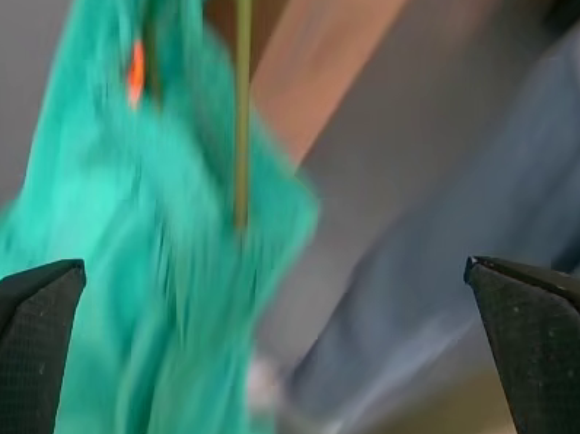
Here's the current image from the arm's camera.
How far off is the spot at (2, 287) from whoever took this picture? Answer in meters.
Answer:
Around 0.081 m.
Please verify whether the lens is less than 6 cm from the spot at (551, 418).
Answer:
No.
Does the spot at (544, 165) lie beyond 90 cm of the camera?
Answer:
No.
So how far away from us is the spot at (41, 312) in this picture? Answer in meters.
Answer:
It's about 0.083 m away.
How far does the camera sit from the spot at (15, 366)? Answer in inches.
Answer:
It's about 2.8 in away.
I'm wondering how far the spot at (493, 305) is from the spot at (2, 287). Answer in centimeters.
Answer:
approx 8.3 cm
